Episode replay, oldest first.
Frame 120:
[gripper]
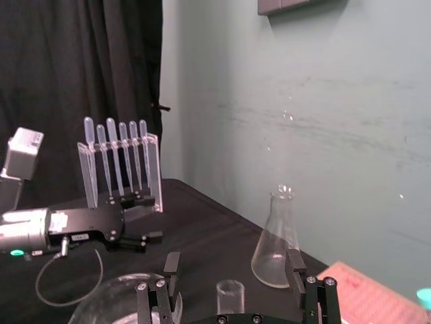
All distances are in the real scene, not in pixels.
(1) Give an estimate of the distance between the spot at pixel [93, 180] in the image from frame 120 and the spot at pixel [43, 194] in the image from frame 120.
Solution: Close to 29.4 inches.
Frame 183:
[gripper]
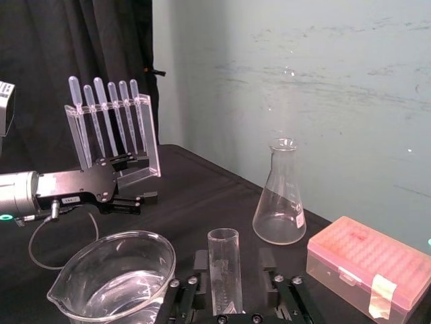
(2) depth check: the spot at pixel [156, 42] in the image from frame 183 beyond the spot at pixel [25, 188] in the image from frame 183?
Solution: Yes.
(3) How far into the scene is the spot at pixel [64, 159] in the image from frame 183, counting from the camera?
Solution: Roughly 44.8 inches from the viewpoint.
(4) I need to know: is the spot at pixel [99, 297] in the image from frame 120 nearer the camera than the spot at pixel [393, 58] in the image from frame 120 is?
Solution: Yes.
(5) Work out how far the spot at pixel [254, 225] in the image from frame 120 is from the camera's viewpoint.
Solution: Around 23.5 inches.
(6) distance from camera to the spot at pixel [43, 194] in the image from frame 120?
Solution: 44.1 inches, roughly.
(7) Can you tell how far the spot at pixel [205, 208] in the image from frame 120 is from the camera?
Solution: 26.5 inches.
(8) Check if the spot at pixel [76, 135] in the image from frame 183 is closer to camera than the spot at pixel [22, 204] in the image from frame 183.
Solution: No.
